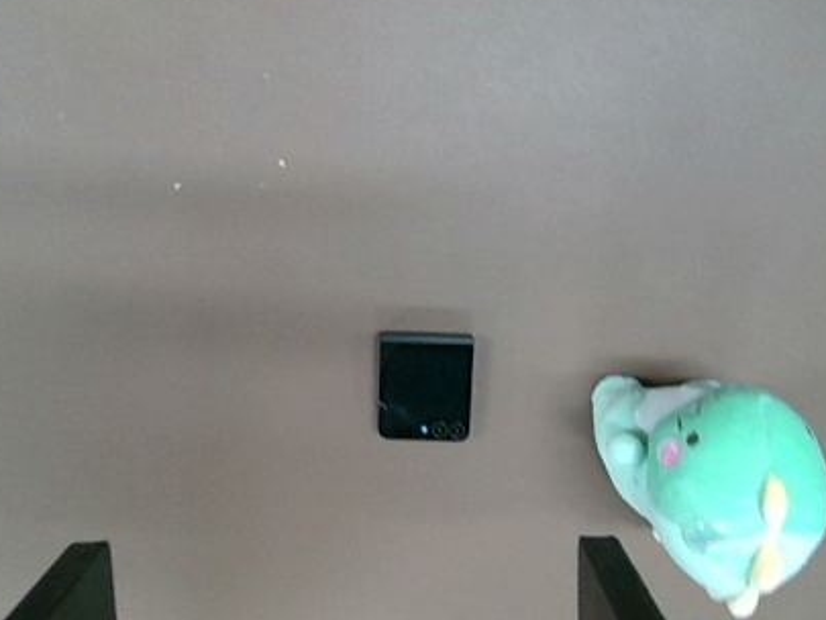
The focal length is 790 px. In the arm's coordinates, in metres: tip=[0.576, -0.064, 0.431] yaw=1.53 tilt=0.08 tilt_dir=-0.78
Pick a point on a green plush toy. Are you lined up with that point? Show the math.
Green plush toy: at (716, 461)
Going straight down, the gripper lands at: (408, 246)
Gap right in the image ~ 0.179 m
Gap up in the image ~ -0.101 m
Image right, in the arm's axes = (cos(yaw), sin(yaw)) = (cos(1.53), sin(1.53)) = (0.041, 0.999)
Image up, in the arm's axes = (-sin(yaw), cos(yaw)) = (-0.999, 0.041)
Move = gap right * image right + gap up * image up = 0.179 * (0.041, 0.999) + (-0.101) * (-0.999, 0.041) = (0.108, 0.175) m
Target = tip + move = (0.576, -0.064) + (0.108, 0.175) = (0.684, 0.111) m
Distance to move = sqrt(0.108**2 + 0.175**2) = 0.206 m
Lined up (within 0.02 m)? 0.206 >= 0.02, so no
